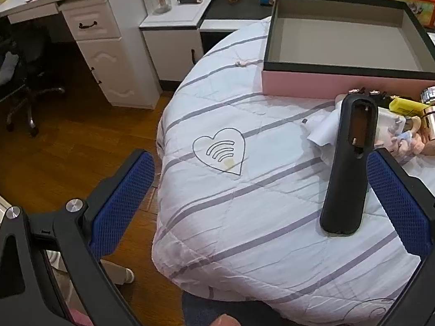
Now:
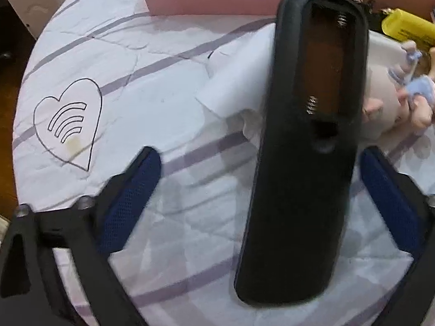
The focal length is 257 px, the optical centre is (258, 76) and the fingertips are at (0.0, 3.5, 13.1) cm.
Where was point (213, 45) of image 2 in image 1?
[303, 115]
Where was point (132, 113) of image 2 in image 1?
[264, 147]
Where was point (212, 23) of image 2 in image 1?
[302, 103]
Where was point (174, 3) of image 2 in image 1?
[279, 90]
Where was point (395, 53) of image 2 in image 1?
[393, 120]
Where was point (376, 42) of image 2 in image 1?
[383, 115]
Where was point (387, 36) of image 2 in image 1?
[391, 111]
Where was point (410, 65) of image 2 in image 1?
[396, 125]
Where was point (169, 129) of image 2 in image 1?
[285, 155]
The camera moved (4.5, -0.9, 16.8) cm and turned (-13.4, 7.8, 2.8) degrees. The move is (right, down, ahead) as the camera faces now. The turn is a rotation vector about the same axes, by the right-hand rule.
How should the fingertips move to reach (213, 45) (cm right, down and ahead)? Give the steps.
Match in image 1: (303, 115)
Lens distortion: small
Without the rotation = (303, 115) rotated by (13.4, -7.8, -2.8) degrees = (268, 53)
Parallax in x = 268 - 213 = 55 px
Pixels from centre = 268 - 258 = 10 px
Depth = (focal length * move right - pixels from centre * move ahead) / parallax = (257 * 4.5 - 10 * 16.8) / 55 = (1156.5 - 168) / 55 = 988.5 / 55 = 18.0 cm
Right of the camera = (x - centre x) * depth / focal length = (213 - 258) * 18.0 / 257 = -3.2 cm
Down from the camera = (y - centre y) * depth / focal length = (45 - 76) * 18.0 / 257 = -2.2 cm
From the fingertips = (right, down, depth) - fingertips = (-3.2, -2.2, 18.0) - (0.0, 3.5, 13.1) = (-3.2, -5.7, 4.9) cm
Is that point where the fingertips would close? no
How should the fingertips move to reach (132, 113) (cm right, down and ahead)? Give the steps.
Match in image 1: (264, 147)
Lens distortion: too large to triangulate
Depth ~ 14.2 cm
Right of the camera ~ -7.7 cm
Down from the camera ~ 2.2 cm
From the fingertips = (right, down, depth) - fingertips = (-7.7, 2.2, 14.2) - (0.0, 3.5, 13.1) = (-7.7, -1.3, 1.1) cm
Is that point where the fingertips would close? no
